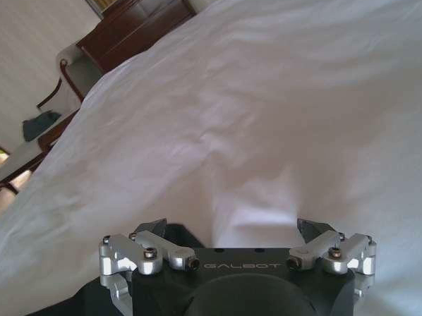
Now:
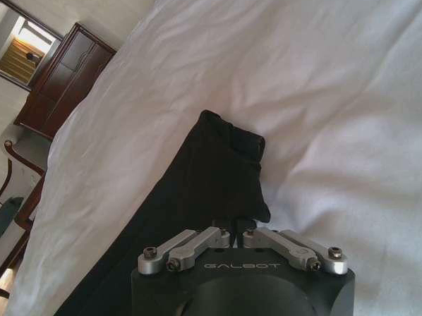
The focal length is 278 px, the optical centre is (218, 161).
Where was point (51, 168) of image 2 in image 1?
[80, 114]
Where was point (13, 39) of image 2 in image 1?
out of view
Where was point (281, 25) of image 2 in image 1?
[386, 136]
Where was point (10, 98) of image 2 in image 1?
[83, 20]
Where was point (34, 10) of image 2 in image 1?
out of view
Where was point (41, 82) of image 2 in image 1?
[115, 15]
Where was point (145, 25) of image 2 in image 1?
[227, 6]
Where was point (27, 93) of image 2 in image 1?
[99, 21]
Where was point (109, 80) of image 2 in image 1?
[167, 49]
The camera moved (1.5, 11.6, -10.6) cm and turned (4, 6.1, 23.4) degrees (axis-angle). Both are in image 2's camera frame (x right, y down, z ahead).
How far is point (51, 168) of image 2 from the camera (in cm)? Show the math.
In image 1: (80, 114)
Lens distortion: small
Corrected for the turn = (80, 114) rotated by (-4, -6.1, -23.4) degrees = (38, 199)
Shift in y = 199 - 168 = 31 px
Pixels from centre = 199 - 161 = 38 px
Depth = (focal length * move down - pixels from centre * move ahead) / shift = (278 * 11.6 - 38 * (-10.6)) / 31 = (3224.8 - (-402.8)) / 31 = 3627.6 / 31 = 117.0 cm
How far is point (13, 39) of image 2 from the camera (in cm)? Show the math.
In image 1: out of view, so can't triangulate
Depth: about 274.4 cm
